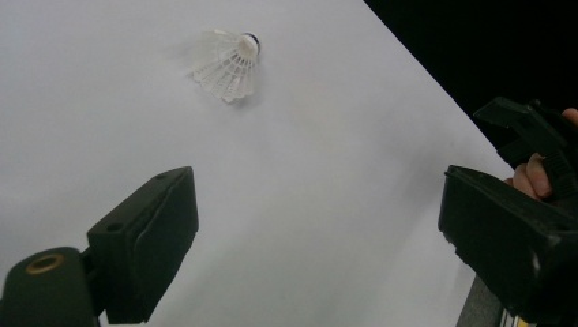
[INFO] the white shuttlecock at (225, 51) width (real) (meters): 0.061
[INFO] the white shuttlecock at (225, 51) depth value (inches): 11.9
